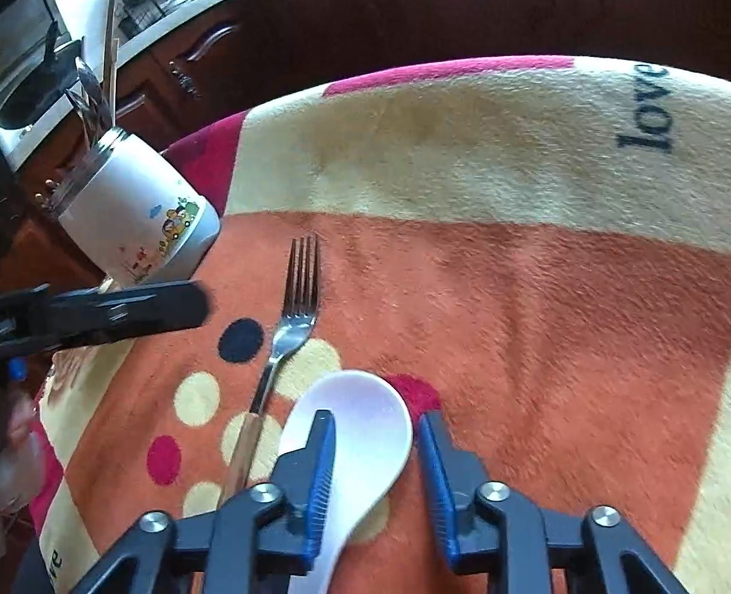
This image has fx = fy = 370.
**Compute the depth of the spot at pixel column 518, row 111 in camera coordinates. Answer in inches.**
Around 5.7 inches.

**Which is nearer to us in this shot, the spot at pixel column 164, row 72 or the spot at pixel column 404, row 128?**
The spot at pixel column 404, row 128.

**Please compute the straight-line distance between the spot at pixel column 273, row 254 and the spot at pixel column 388, row 298. Answer in inches.**
Around 3.7 inches.

